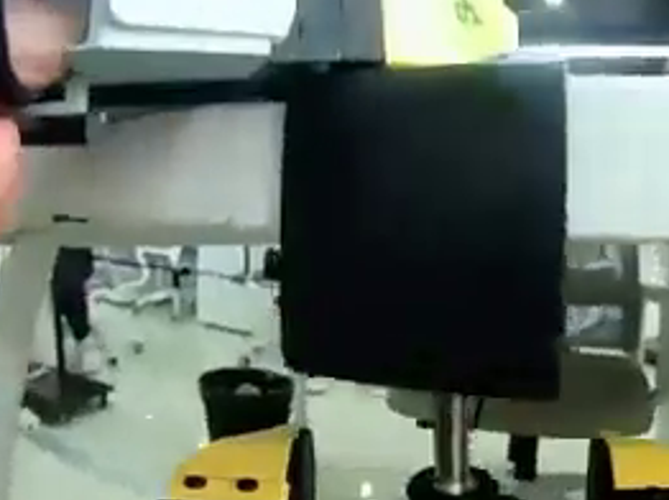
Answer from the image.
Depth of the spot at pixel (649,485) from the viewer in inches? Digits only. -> 2.9
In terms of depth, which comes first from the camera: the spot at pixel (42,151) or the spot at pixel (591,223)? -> spot at pixel (591,223)
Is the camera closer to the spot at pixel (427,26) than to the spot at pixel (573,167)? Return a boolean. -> false
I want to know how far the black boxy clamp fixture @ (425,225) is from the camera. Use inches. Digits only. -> 3.2
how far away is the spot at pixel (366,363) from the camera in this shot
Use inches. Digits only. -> 3.4
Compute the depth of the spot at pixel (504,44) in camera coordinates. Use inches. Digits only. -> 4.4
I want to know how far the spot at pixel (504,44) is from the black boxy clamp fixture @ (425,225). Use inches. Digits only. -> 2.3
